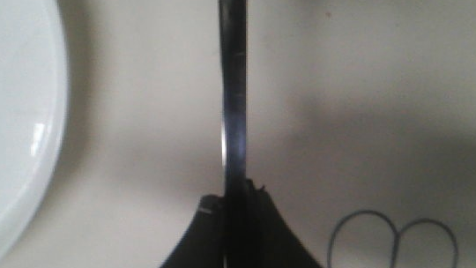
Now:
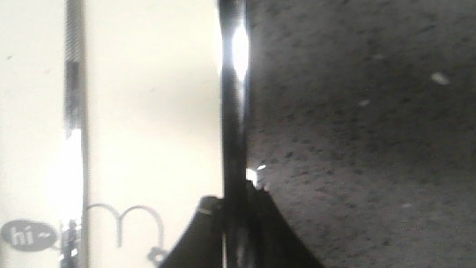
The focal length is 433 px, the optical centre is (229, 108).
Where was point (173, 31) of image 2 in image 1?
out of view
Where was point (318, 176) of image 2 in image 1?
out of view
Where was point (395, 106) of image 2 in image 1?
out of view
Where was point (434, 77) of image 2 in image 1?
out of view
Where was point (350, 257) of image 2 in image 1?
out of view
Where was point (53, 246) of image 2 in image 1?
hidden
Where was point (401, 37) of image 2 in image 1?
out of view
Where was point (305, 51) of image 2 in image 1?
out of view
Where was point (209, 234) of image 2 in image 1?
on the gripper
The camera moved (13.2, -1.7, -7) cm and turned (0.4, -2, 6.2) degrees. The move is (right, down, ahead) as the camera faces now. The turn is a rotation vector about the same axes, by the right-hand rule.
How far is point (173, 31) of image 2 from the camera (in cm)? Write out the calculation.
Match in image 1: out of view, so can't triangulate
Depth ≈ 22.1 cm
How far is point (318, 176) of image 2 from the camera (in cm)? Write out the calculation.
Match in image 1: out of view, so can't triangulate
Depth ≈ 22.2 cm
